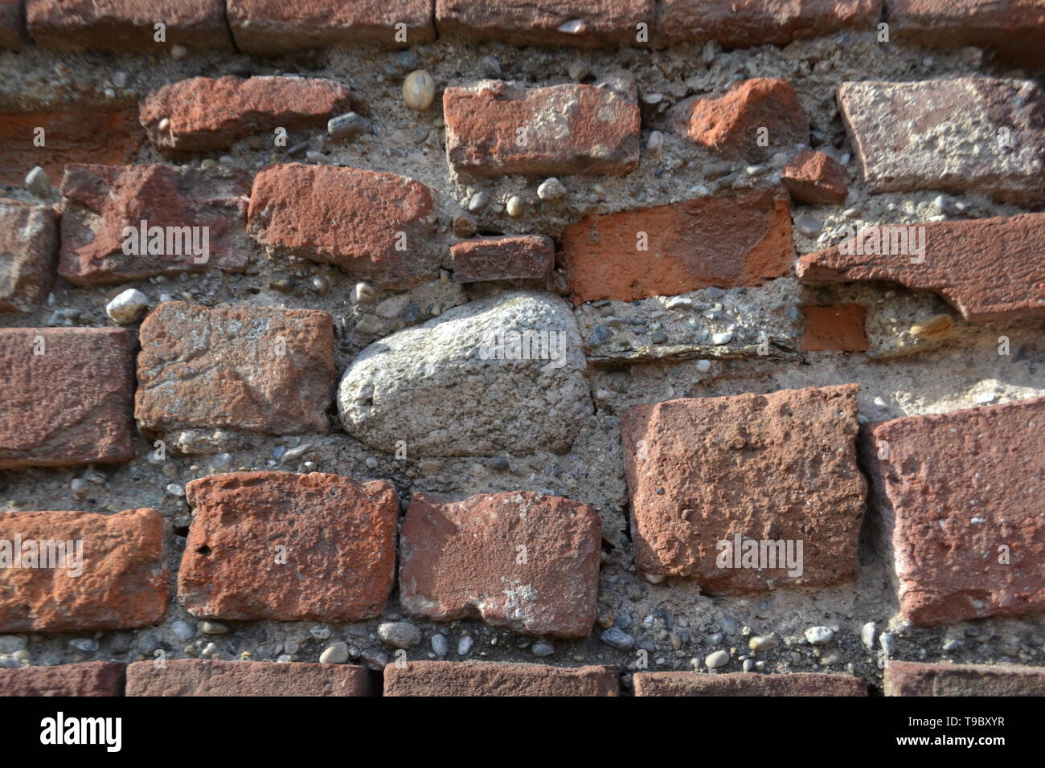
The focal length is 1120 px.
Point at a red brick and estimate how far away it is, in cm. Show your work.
Location: (746, 485)
Edges: (629, 489), (866, 483)
Size in the image = sqrt((866 - 629)**2 + (489 - 483)**2) = 237 px
True size ~ 13.0 cm
Distance from the camera = focal length * true size / size in the image = 1120 * 13.0 / 237 = 61.4 cm
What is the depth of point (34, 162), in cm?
70.1
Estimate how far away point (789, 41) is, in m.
0.67
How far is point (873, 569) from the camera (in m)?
0.62
